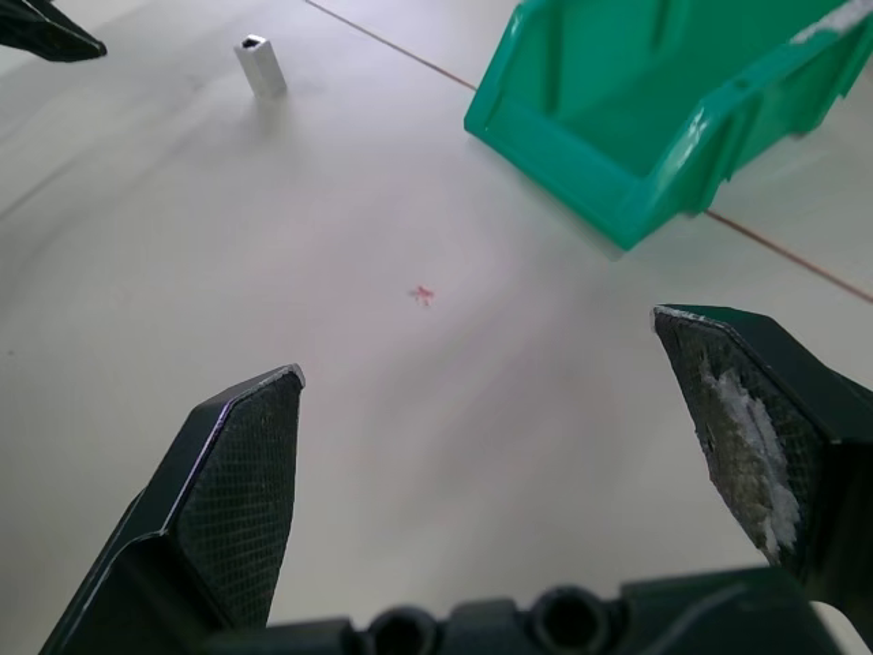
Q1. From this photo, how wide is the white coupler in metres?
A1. 0.023 m.

